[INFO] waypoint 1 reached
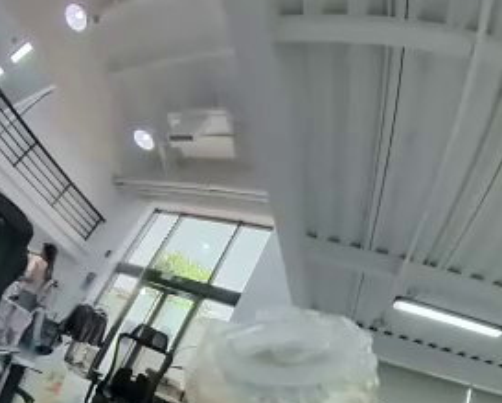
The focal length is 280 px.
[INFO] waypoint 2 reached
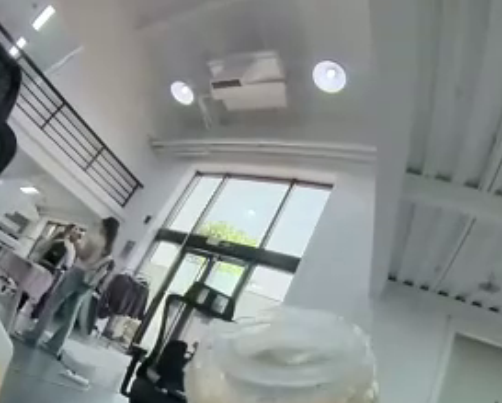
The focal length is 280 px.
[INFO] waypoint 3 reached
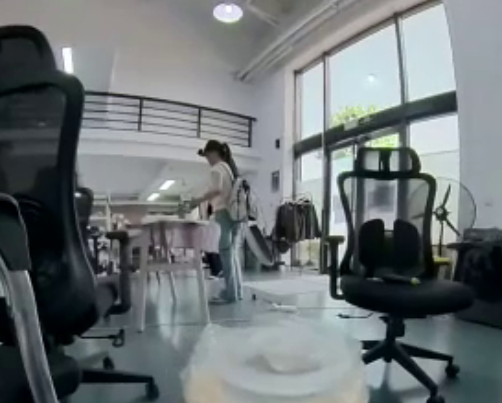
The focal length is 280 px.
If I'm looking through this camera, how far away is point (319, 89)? 5.54 m
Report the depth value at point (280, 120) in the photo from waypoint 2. 5.77 m
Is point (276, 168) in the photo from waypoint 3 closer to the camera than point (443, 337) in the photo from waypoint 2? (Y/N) N
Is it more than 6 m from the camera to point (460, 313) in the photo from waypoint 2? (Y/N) N
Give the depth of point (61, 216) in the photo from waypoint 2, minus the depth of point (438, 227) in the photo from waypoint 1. 4.47 m
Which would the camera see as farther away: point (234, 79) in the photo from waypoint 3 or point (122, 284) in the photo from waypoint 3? Point (234, 79) in the photo from waypoint 3
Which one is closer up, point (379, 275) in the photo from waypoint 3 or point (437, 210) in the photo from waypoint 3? Point (379, 275) in the photo from waypoint 3
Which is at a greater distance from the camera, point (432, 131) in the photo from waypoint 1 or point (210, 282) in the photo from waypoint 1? Point (210, 282) in the photo from waypoint 1
